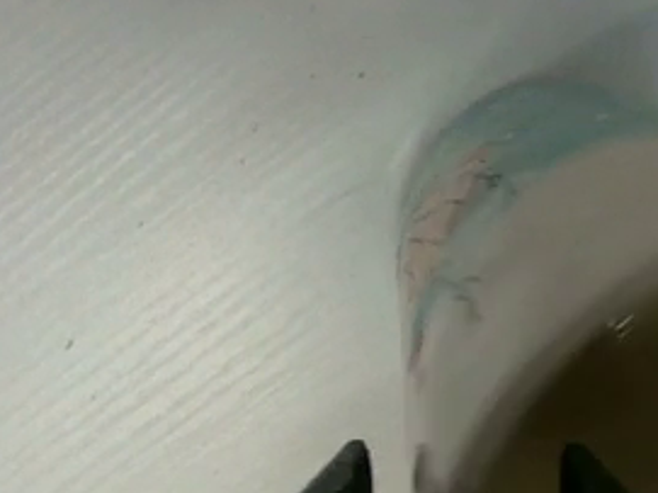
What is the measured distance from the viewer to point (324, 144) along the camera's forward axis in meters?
0.222

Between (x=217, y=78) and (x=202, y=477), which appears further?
(x=202, y=477)

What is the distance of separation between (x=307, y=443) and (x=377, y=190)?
7.0 cm

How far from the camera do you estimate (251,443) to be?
0.247 m

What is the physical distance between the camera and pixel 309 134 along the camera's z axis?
22.1 cm

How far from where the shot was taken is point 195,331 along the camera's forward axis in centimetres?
23.6

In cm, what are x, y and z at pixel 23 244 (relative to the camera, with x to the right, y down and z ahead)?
(-6.8, 0.0, 22.8)

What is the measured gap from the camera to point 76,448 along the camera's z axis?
0.246 m

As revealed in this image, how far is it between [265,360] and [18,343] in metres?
0.058

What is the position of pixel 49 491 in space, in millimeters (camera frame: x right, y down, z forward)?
(-70, 63, 250)

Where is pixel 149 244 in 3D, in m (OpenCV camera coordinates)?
(-0.041, 0.000, 0.229)

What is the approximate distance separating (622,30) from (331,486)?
14.1 centimetres

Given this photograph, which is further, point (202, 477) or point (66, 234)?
point (202, 477)

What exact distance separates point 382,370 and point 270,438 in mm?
34

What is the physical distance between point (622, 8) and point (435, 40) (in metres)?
0.043

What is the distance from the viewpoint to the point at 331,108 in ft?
0.719

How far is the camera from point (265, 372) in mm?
240

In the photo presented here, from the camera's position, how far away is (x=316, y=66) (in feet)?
0.710

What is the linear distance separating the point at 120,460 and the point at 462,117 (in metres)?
0.121

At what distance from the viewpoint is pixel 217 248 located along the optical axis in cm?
22.9
